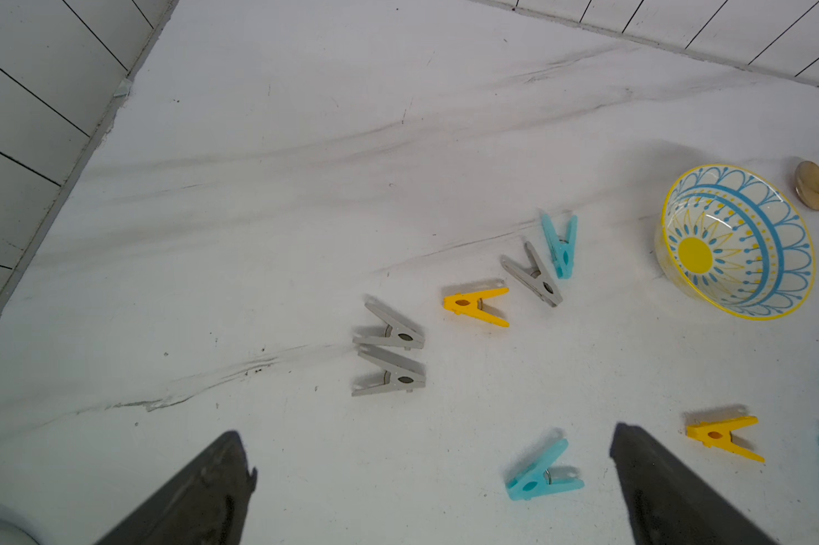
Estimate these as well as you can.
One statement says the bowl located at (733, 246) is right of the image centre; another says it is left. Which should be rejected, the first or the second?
the second

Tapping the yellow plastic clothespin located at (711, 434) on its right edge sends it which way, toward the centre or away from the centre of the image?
toward the centre

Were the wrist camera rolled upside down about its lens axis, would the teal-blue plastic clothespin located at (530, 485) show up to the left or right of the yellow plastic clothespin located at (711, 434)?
right

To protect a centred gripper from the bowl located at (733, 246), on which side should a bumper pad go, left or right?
right

